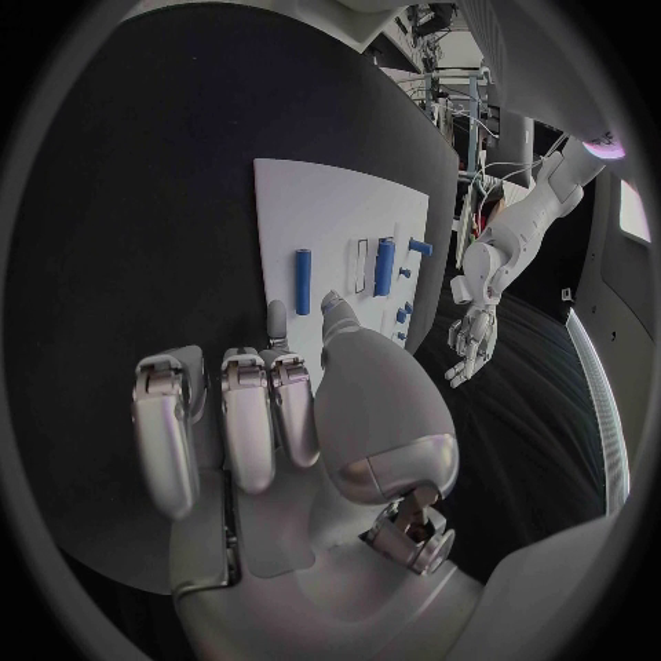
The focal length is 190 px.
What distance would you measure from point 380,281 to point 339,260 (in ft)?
0.218

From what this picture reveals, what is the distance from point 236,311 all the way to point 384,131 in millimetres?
267

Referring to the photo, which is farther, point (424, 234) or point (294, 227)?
point (424, 234)

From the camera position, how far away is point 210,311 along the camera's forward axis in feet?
0.417

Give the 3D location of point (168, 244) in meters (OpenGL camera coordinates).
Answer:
(-0.103, 0.045, -0.091)

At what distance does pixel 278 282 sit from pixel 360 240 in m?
0.118

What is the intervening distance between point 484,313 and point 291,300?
16.28 inches

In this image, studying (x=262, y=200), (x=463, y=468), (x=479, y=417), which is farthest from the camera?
(x=479, y=417)

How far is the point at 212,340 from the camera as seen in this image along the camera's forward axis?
135 millimetres

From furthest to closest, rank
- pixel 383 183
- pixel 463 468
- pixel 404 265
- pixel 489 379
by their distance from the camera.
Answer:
pixel 489 379
pixel 463 468
pixel 404 265
pixel 383 183

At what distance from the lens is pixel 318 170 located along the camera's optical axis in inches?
6.03

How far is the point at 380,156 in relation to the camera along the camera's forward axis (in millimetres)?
205

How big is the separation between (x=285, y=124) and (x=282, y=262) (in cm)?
9.9

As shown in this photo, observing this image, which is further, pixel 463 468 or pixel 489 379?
pixel 489 379

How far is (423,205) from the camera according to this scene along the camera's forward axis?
12.91 inches

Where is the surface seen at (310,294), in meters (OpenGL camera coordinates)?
(-0.016, 0.030, -0.196)

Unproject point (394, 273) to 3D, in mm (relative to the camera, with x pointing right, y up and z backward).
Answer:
(121, 79, -307)

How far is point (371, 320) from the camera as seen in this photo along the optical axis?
30.4cm

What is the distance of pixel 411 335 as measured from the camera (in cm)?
52.1

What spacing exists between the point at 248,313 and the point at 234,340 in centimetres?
2.3

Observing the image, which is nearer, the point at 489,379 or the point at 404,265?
the point at 404,265

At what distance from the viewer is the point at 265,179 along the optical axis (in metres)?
0.123

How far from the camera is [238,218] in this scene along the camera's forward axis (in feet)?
0.397
